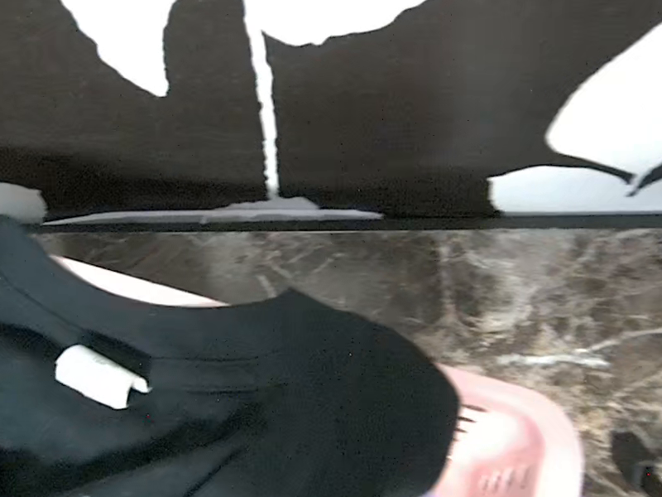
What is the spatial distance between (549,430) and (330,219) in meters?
0.162

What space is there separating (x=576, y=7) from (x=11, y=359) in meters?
0.227

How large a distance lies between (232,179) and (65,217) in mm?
111

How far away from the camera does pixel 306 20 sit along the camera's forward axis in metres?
0.205

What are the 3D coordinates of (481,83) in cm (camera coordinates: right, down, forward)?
(5.5, -5.7, 23.3)

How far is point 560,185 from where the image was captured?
288 mm

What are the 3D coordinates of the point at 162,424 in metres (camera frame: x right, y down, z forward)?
(-0.061, 0.059, 0.189)

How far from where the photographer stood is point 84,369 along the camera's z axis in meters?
0.191

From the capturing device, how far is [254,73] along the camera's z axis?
0.225 metres

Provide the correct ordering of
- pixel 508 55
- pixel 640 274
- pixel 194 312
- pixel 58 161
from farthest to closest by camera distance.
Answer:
pixel 640 274 > pixel 58 161 > pixel 508 55 > pixel 194 312

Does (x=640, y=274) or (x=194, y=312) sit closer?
(x=194, y=312)

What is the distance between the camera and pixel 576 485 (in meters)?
0.169

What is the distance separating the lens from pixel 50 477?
181mm

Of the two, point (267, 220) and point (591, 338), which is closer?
point (591, 338)

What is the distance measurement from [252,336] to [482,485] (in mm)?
115

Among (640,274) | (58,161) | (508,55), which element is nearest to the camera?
(508,55)

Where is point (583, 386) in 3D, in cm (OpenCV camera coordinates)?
(11.2, 6.0, 26.8)

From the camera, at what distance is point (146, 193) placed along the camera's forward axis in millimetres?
292

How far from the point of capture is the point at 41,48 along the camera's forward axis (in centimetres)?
21.1

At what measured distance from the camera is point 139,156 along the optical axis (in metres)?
0.266

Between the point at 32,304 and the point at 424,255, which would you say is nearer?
the point at 32,304

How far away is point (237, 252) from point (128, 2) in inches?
5.38

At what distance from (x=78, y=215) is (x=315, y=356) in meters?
0.190
